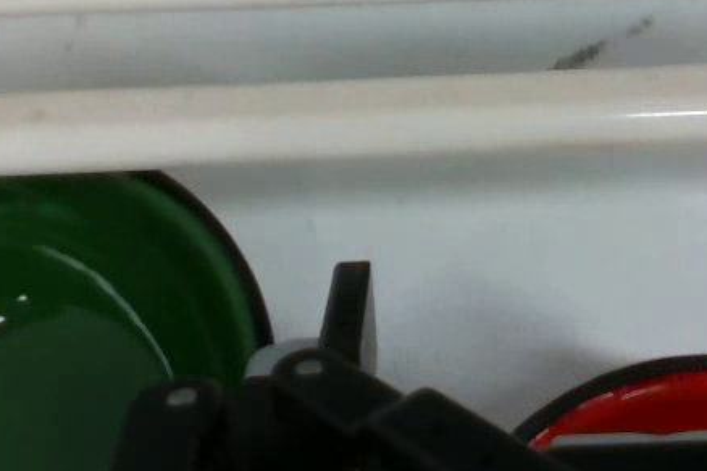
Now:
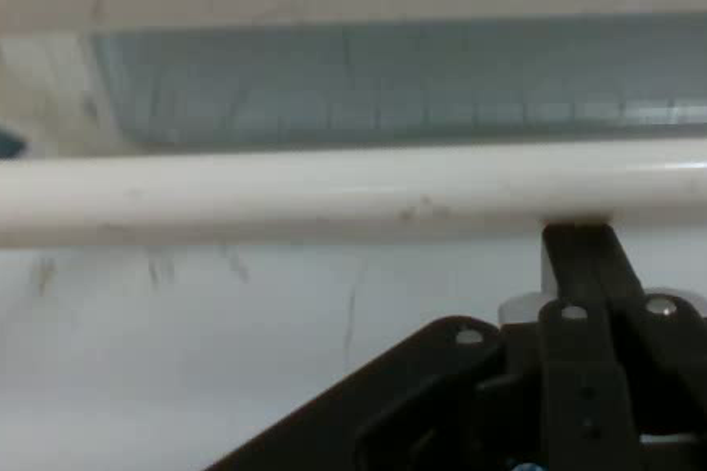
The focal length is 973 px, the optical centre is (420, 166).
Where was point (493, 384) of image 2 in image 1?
moved
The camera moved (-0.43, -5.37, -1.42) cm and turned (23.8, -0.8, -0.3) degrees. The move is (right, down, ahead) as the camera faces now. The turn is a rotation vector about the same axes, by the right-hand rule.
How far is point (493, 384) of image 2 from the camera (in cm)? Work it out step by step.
Same point in image 1: it moved, so can't triangulate
Estimated depth ≈ 13.4 cm
